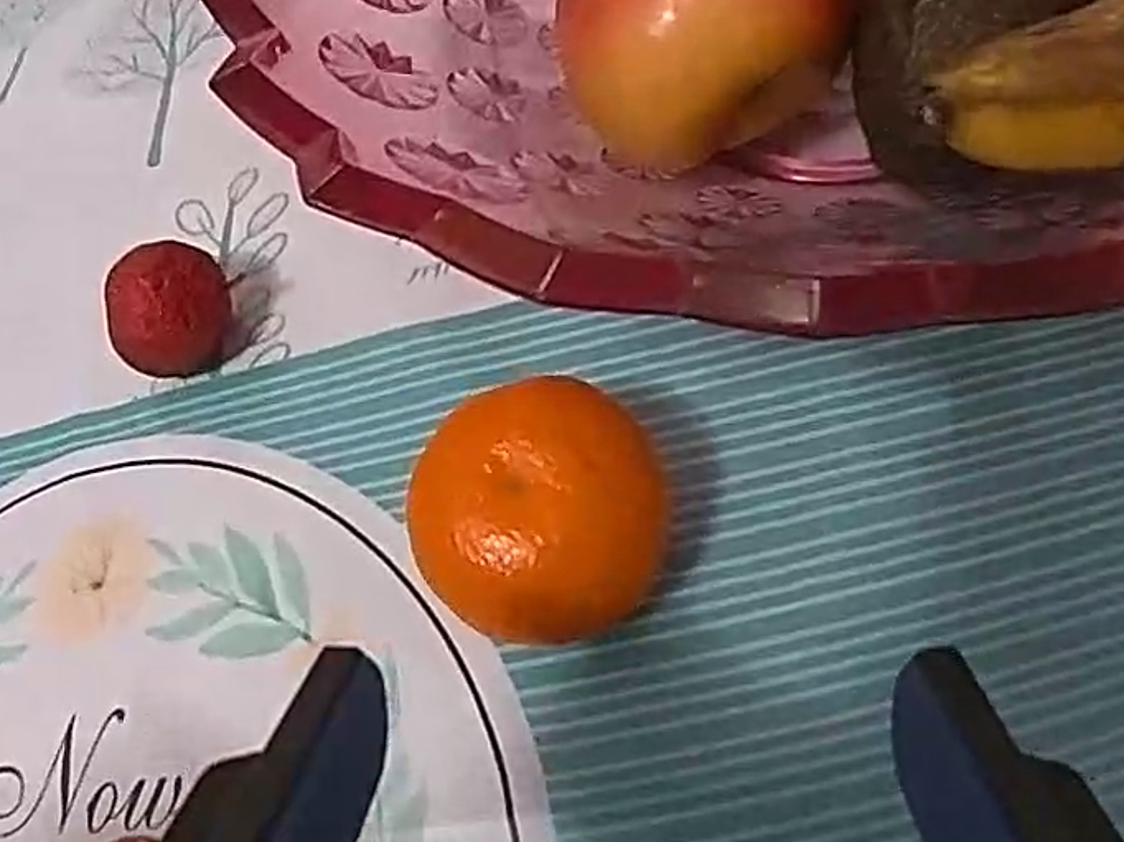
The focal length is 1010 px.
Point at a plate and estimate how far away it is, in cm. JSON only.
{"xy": [383, 7], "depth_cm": 22.6}
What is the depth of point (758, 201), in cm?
21.9
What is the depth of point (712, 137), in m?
0.202
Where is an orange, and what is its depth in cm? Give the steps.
Location: (538, 505)
Edge pixels: (500, 386), (576, 640)
Apparent size = sqrt((576 - 500)**2 + (640 - 386)**2) = 265 px
Physical size ~ 4.5 cm
Distance from the camera = focal length * physical size / apparent size = 1010 * 4.5 / 265 = 17.2 cm
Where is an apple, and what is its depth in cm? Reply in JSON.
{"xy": [702, 22], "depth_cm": 18.5}
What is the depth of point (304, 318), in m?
0.233
